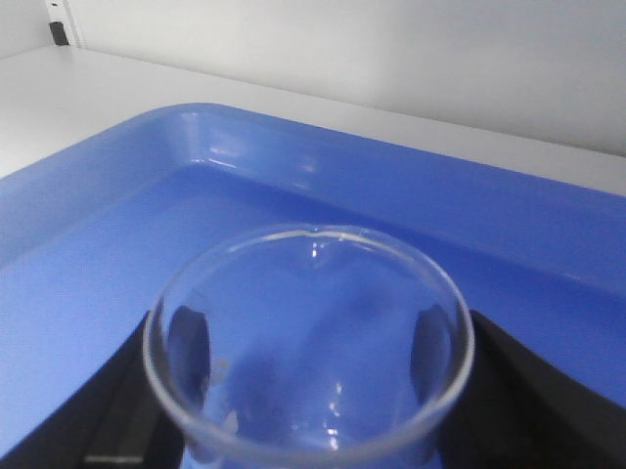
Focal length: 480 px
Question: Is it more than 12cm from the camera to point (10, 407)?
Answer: Yes

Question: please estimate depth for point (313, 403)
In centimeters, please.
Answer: 14.0cm, roughly.

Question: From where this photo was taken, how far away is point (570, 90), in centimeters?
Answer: Maybe 29.2cm.

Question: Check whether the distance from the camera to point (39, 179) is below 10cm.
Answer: No

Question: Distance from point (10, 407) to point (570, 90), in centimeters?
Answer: Roughly 31.9cm.

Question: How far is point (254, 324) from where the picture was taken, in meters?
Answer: The camera is 0.128m from point (254, 324).

